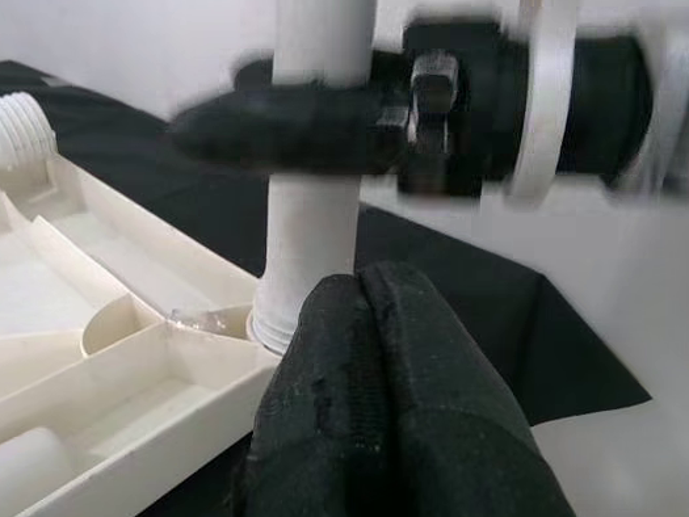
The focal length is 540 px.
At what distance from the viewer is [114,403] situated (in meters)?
0.232

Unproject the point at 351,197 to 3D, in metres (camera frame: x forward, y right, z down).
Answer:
(0.209, 0.002, -0.024)

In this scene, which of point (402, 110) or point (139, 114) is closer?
point (402, 110)

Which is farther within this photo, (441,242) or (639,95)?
(441,242)

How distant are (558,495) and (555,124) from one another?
4.60 inches

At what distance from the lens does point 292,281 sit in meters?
0.226

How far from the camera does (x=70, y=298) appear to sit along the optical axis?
0.975 feet

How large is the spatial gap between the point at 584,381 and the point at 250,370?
0.287 meters

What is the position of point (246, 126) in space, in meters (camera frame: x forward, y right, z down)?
(0.155, -0.029, -0.039)

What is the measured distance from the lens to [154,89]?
620mm

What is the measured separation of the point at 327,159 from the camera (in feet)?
0.527

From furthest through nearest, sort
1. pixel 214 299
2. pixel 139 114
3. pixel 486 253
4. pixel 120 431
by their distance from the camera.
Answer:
1. pixel 139 114
2. pixel 486 253
3. pixel 214 299
4. pixel 120 431

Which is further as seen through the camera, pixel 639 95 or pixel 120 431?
pixel 120 431

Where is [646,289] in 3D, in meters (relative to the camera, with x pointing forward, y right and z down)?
(0.369, 0.206, 0.021)

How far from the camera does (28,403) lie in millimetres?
202

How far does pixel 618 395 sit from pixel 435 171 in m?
0.330

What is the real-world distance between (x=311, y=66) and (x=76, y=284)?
21.0 cm

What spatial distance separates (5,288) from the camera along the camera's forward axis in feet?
0.981

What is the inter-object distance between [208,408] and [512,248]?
28.6 cm

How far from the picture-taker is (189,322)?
0.245 m

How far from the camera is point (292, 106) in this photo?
0.154 m

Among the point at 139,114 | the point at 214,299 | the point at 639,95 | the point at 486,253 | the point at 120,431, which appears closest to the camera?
the point at 639,95

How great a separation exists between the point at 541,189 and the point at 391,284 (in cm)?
9.9
